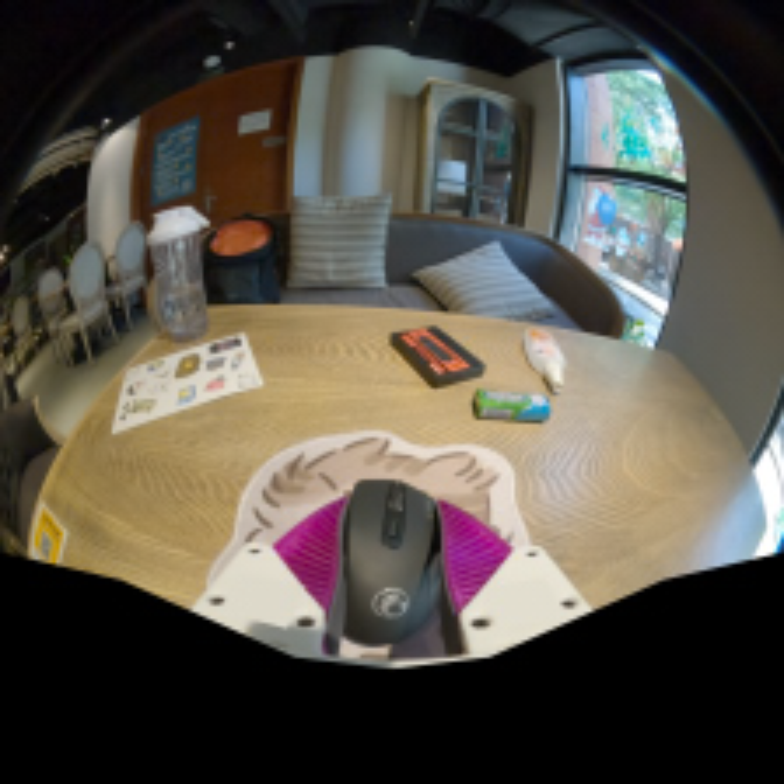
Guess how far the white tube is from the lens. 40.5 centimetres
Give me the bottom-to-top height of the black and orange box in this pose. 1.6 centimetres
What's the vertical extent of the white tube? 2.4 centimetres
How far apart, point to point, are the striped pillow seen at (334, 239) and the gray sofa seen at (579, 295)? 108.5 centimetres
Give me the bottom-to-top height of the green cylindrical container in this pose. 2.2 centimetres
